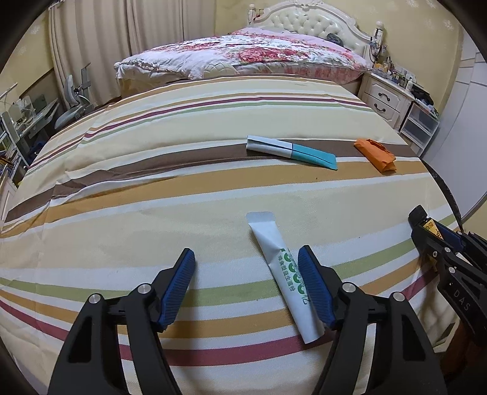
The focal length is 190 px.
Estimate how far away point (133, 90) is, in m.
1.196
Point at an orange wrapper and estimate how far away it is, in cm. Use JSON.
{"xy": [376, 155], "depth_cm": 17.3}
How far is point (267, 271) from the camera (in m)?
0.116
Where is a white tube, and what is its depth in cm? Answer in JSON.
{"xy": [288, 279], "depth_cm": 10.2}
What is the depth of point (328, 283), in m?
0.077
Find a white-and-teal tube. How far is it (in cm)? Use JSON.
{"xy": [291, 150], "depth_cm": 16.9}
